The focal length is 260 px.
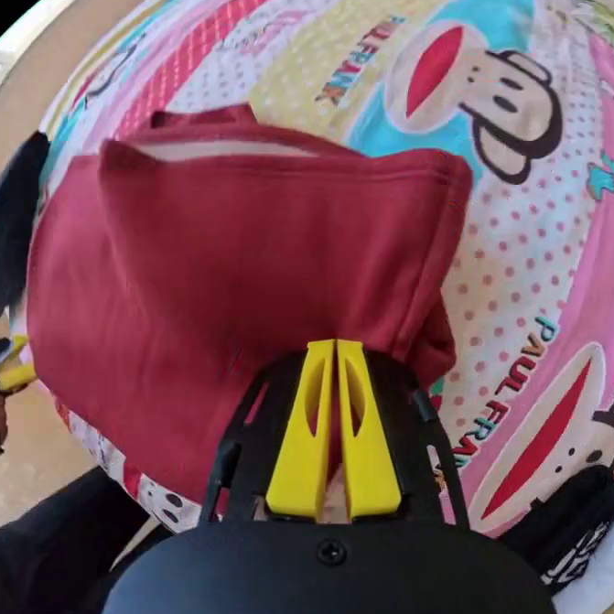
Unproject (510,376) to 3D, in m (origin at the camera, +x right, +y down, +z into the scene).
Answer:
(0.143, 0.043, 0.140)

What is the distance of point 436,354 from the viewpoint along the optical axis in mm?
140

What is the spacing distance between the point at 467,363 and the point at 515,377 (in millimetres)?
41

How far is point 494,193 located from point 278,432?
0.663 ft

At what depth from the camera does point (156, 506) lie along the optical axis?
0.212m

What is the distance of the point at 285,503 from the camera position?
0.052 meters

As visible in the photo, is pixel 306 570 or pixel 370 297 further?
pixel 370 297

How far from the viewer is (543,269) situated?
0.135 meters

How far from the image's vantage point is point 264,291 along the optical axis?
15.7cm

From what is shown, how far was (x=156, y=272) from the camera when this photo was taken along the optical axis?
0.555ft

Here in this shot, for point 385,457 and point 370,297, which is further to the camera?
point 370,297

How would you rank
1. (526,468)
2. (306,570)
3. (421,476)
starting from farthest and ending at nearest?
(526,468), (421,476), (306,570)

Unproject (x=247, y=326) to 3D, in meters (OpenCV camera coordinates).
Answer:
(-0.038, 0.011, 0.160)

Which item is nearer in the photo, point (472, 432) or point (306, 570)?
point (306, 570)

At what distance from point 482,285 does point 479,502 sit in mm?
175

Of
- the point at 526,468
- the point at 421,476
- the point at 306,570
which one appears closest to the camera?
the point at 306,570

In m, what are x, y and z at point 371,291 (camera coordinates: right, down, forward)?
(0.035, -0.009, 0.137)

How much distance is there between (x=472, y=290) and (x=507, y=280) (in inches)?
1.11

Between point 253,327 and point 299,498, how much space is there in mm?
116

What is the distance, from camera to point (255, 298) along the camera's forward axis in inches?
6.20

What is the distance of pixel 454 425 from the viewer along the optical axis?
0.150 meters

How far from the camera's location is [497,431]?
0.459 feet

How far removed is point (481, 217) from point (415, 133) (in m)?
0.079
